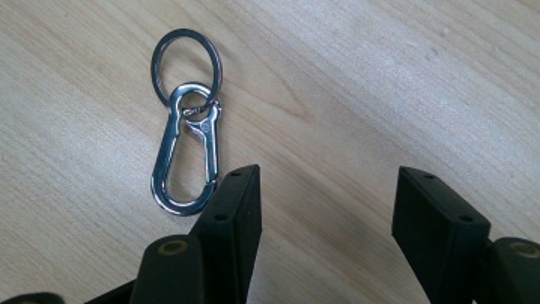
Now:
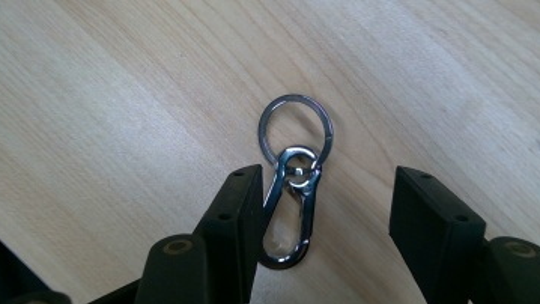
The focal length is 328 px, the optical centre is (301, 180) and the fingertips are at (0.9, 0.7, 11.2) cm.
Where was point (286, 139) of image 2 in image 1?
[177, 79]
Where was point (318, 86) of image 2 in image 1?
[207, 26]
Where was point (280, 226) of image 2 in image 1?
[182, 169]
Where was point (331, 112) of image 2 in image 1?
[223, 49]
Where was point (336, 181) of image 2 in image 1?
[238, 117]
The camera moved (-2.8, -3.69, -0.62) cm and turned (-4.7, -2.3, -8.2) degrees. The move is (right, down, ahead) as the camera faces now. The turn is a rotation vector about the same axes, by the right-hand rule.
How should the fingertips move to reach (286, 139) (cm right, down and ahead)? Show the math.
In image 1: (177, 79)
Lens distortion: small
Corrected for the turn = (177, 79) rotated by (4.7, 2.3, 8.2) degrees = (206, 34)
Parallax in y = 34 - 139 = -105 px
Pixels from centre = 34 - 180 = -146 px
Depth = (focal length · move down - pixels from centre · move ahead) / parallax = (328 · (-3.69) - (-146) · (-0.62)) / (-105) = (-1210.32 - 90.52) / (-105) = -1300.84 / (-105) = 12.4 cm
Right of the camera = (x - centre x) · depth / focal length = (286 - 301) · 12.4 / 328 = -0.6 cm
Down from the camera = (y - centre y) · depth / focal length = (139 - 180) · 12.4 / 328 = -1.6 cm
From the fingertips = (right, down, depth) - fingertips = (-0.6, -1.6, 12.4) - (0.9, 0.7, 11.2) = (-1.5, -2.3, 1.2) cm
Is that point where the fingertips would close? no
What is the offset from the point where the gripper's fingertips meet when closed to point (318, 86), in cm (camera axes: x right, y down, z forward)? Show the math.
In image 1: (207, 26)
Lens distortion: small
Corrected for the turn = (207, 26) rotated by (4.7, 2.3, 8.2) degrees = (243, -18)
Parallax in y = -18 - 86 = -104 px
Pixels from centre = -18 - 180 = -198 px
Depth = (focal length · move down - pixels from centre · move ahead) / parallax = (328 · (-3.69) - (-198) · (-0.62)) / (-104) = (-1210.32 - 122.76) / (-104) = -1333.08 / (-104) = 12.8 cm
Right of the camera = (x - centre x) · depth / focal length = (318 - 301) · 12.8 / 328 = 0.7 cm
Down from the camera = (y - centre y) · depth / focal length = (86 - 180) · 12.8 / 328 = -3.7 cm
From the fingertips = (right, down, depth) - fingertips = (0.7, -3.7, 12.8) - (0.9, 0.7, 11.2) = (-0.2, -4.4, 1.6) cm
Is that point where the fingertips would close? no
